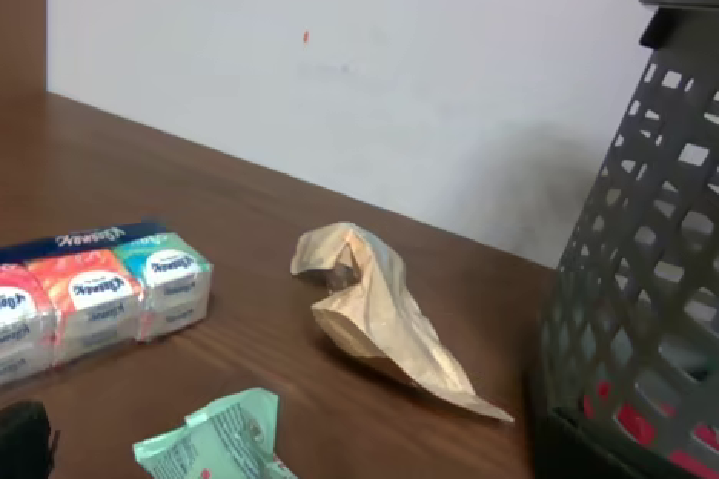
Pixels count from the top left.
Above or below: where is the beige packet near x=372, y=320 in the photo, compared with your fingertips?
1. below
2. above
2
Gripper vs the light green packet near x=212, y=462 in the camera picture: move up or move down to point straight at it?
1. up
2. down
2
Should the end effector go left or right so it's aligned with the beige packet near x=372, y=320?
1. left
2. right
2
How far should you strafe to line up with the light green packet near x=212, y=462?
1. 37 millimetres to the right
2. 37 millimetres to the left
2
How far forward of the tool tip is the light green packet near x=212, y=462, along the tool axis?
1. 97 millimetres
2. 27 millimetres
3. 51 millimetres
1
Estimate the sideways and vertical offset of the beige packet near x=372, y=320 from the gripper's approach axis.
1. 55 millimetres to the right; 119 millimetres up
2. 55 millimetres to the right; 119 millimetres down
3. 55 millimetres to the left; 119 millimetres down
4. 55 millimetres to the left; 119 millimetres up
2
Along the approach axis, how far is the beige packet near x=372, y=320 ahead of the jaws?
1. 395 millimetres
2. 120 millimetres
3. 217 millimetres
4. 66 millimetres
3
